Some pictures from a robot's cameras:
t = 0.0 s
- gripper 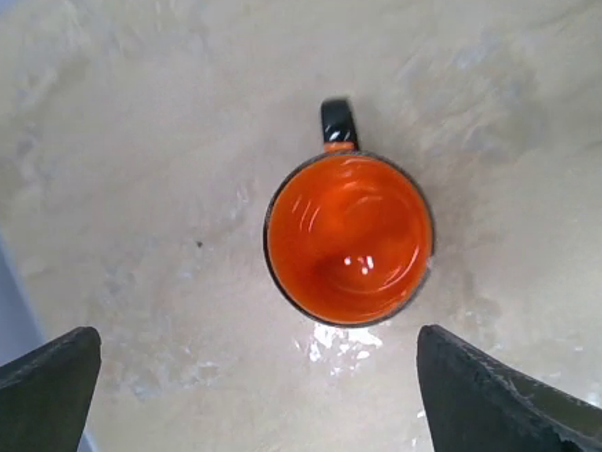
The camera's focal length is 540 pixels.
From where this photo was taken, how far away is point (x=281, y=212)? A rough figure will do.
29 centimetres
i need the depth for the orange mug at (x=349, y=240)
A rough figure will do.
34 centimetres
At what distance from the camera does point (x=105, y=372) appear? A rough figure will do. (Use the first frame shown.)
40 centimetres
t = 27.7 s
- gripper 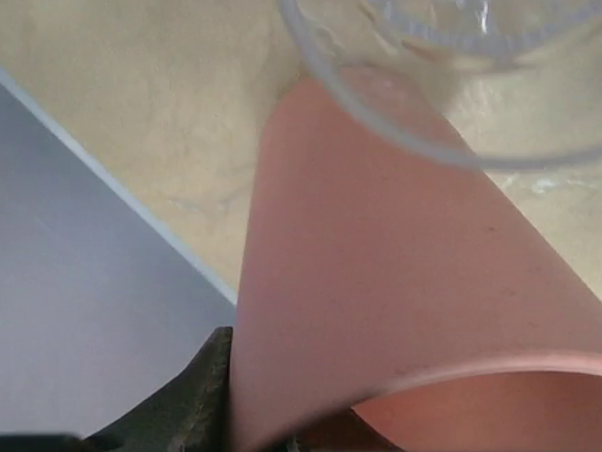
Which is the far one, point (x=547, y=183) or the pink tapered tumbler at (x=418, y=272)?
point (x=547, y=183)
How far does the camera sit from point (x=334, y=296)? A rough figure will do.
9 centimetres
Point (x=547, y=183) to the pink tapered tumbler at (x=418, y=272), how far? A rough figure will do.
14 centimetres
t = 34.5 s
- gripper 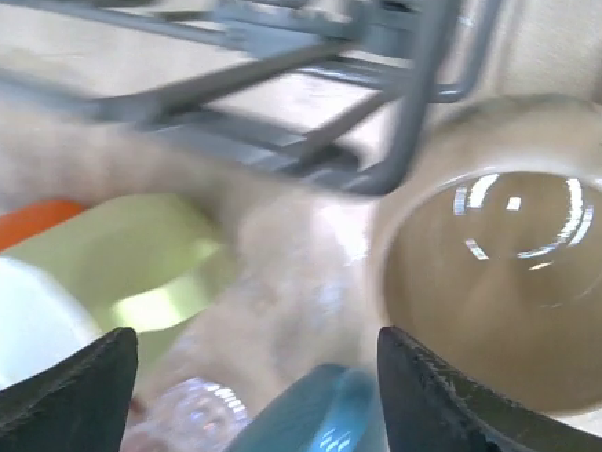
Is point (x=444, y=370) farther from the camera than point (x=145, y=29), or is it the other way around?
point (x=145, y=29)
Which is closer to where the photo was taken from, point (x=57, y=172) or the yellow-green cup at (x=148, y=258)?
the yellow-green cup at (x=148, y=258)
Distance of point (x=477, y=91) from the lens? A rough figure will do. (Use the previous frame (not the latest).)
18 centimetres
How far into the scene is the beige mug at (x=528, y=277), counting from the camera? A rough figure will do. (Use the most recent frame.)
23 centimetres
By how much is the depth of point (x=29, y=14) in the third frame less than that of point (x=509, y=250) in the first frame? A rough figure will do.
5 centimetres
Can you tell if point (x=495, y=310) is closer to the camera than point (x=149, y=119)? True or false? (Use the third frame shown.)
false
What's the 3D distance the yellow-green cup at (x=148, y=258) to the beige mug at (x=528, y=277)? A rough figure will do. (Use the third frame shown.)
16 centimetres
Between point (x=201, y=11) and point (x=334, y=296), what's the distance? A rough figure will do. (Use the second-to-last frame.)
13 centimetres
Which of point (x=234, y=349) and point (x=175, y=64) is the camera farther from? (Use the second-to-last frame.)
point (x=175, y=64)
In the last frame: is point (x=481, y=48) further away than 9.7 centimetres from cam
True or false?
true
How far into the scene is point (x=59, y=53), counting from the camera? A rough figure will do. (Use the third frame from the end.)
41 centimetres
